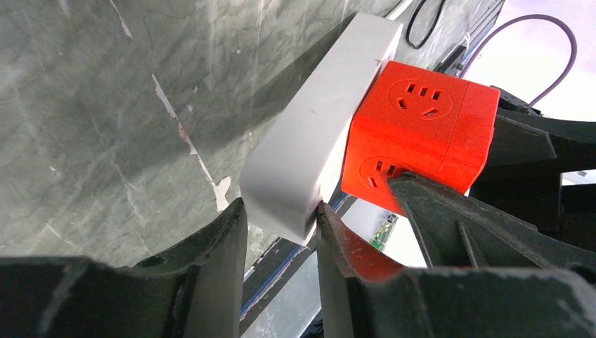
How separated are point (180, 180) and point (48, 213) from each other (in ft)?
0.190

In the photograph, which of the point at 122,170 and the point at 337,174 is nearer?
the point at 122,170

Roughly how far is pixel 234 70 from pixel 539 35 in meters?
0.680

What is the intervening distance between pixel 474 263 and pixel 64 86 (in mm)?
181

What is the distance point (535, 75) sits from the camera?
2.026 ft

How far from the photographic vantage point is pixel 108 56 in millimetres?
105

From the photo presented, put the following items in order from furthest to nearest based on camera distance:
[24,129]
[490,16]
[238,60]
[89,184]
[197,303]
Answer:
[490,16]
[238,60]
[89,184]
[24,129]
[197,303]

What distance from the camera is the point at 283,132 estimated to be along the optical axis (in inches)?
5.37

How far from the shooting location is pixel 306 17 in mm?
173

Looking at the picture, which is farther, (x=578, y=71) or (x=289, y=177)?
(x=578, y=71)

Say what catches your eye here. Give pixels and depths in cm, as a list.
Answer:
- strip (316, 141): 13.3 cm
- cube (422, 127): 13.6 cm

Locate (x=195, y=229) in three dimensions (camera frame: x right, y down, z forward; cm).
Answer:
(-6.5, 3.7, 19.5)

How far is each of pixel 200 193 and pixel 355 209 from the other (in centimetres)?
34.5

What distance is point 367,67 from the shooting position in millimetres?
165

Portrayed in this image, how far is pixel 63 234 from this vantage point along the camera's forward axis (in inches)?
4.94

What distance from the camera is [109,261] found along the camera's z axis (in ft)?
0.499

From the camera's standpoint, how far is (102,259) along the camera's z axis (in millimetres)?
148

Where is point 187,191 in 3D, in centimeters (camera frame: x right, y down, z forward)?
(-6.2, 1.1, 17.0)
